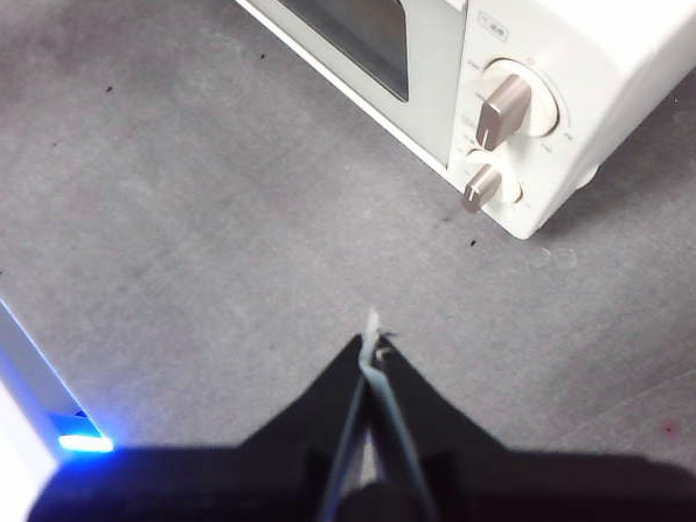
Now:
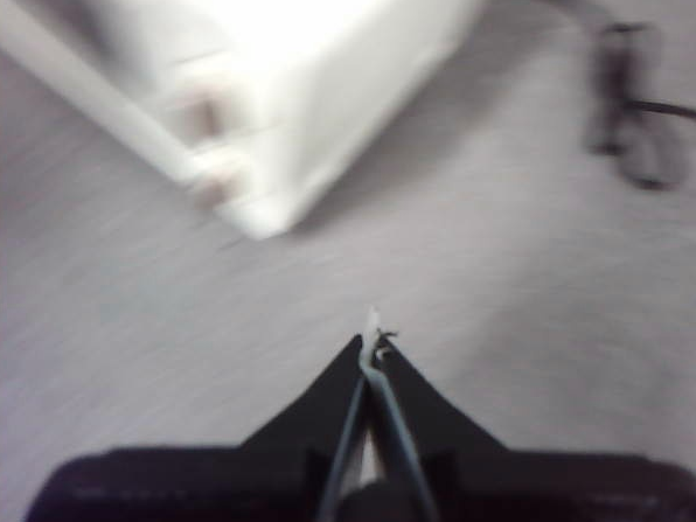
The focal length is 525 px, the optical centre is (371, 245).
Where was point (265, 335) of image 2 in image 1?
[501, 336]
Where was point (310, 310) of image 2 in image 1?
[548, 317]
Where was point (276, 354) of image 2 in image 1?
[510, 356]
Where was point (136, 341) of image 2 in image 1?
[382, 321]
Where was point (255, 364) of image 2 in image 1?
[489, 363]
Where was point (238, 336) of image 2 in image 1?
[475, 332]
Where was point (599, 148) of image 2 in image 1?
out of view
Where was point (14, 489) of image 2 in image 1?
hidden
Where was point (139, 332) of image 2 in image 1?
[385, 313]
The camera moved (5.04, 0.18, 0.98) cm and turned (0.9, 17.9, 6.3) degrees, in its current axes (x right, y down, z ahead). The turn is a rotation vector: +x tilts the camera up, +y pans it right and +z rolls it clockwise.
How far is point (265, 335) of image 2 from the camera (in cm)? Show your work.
Match in image 1: (501, 336)
Lens distortion: small
Corrected for the turn = (501, 336) rotated by (-0.9, -17.9, -6.3) degrees = (344, 336)
Shift in x = 344 - 265 = 79 px
Pixels from centre = 344 - 371 = -27 px
Depth = (focal length * move right - pixels from centre * move ahead) / shift = (525 * 5.04 - (-27) * 0.98) / 79 = (2646 - (-26.46)) / 79 = 2672.46 / 79 = 33.8 cm
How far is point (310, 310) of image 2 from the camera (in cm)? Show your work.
Match in image 1: (548, 317)
Lens distortion: small
Corrected for the turn = (548, 317) rotated by (-0.9, -17.9, -6.3) degrees = (385, 311)
Shift in x = 385 - 310 = 75 px
Pixels from centre = 385 - 371 = 14 px
Depth = (focal length * move right - pixels from centre * move ahead) / shift = (525 * 5.04 - 14 * 0.98) / 75 = (2646 - 13.72) / 75 = 2632.28 / 75 = 35.1 cm
